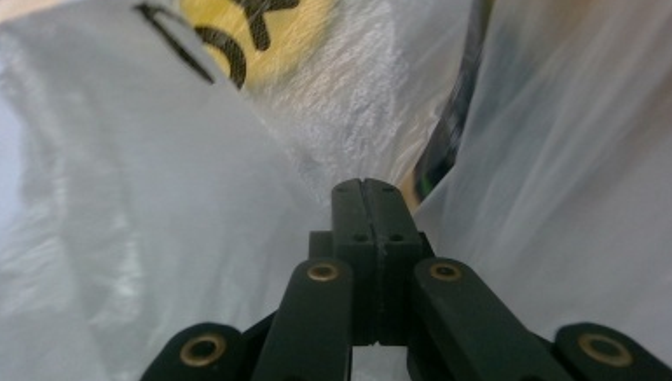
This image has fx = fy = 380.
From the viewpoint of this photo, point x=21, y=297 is 6 in away.
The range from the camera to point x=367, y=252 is 3 in.
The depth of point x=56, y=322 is 6 in.
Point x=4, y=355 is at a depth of 6 in.
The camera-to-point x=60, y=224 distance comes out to 6 in.
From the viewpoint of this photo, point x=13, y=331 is 6 in away.
